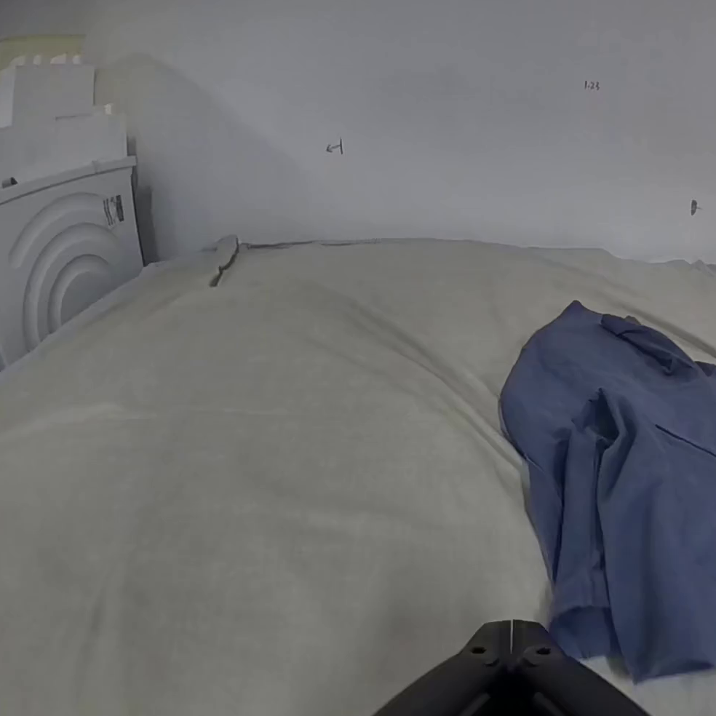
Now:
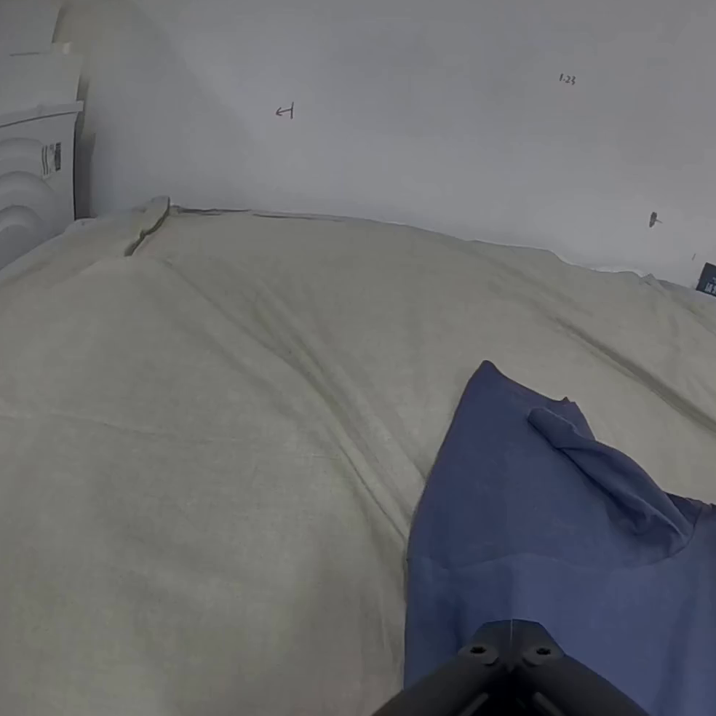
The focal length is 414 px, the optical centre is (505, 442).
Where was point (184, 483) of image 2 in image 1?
[323, 448]
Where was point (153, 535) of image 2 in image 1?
[300, 488]
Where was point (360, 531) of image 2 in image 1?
[485, 470]
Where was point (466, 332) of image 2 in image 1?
[543, 321]
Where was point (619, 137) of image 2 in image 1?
[649, 133]
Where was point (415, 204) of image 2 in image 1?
[470, 220]
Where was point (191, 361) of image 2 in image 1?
[306, 359]
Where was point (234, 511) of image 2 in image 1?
[373, 464]
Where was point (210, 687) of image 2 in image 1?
[366, 598]
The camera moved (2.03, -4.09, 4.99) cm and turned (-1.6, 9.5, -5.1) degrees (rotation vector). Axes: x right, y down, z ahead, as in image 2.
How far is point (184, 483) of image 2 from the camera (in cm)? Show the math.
In image 1: (323, 448)
Lens distortion: too large to triangulate
Depth ≈ 19.8 cm
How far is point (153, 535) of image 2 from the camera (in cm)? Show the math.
In image 1: (300, 488)
Lens distortion: too large to triangulate
Depth ≈ 16.7 cm
